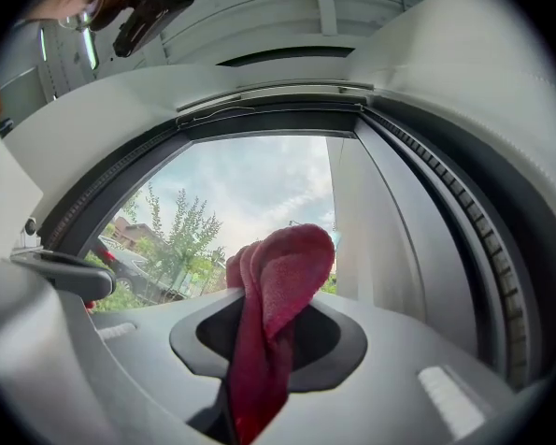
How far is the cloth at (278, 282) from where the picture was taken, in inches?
3.1 inches

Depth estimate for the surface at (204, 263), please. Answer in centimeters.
271.6 centimeters

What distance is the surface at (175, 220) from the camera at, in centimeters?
260.5 centimeters

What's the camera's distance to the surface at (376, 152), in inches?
9.2 inches

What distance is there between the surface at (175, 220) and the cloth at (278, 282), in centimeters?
333.7 centimeters

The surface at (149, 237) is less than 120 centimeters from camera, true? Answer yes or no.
No

